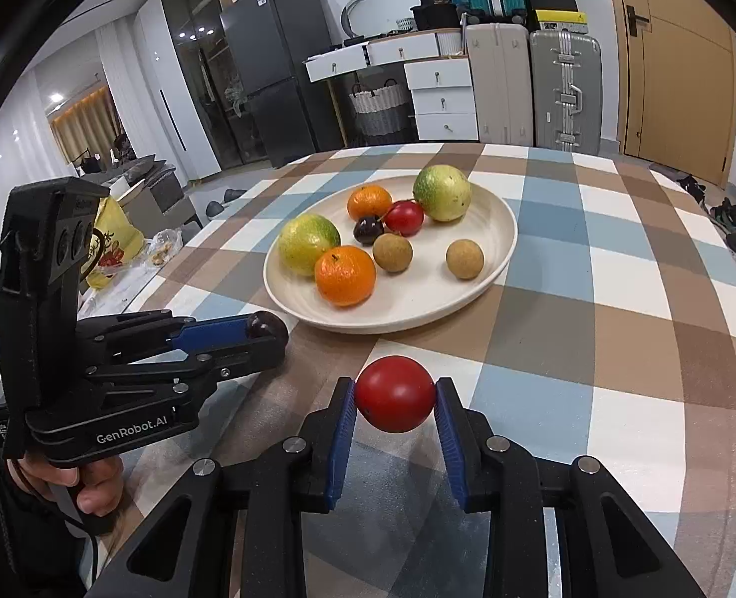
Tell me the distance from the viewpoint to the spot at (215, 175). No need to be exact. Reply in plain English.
Approximately 3.2 m.
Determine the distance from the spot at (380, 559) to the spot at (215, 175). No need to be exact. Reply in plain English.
roughly 3.9 m
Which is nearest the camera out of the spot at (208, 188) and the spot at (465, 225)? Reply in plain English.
The spot at (465, 225) is nearer.
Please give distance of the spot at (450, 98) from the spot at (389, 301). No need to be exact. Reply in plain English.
Somewhere around 1.7 m.
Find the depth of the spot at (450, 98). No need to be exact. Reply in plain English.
The camera is 1.4 m from the spot at (450, 98).
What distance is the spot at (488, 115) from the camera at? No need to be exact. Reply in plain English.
1.4 m from the camera.
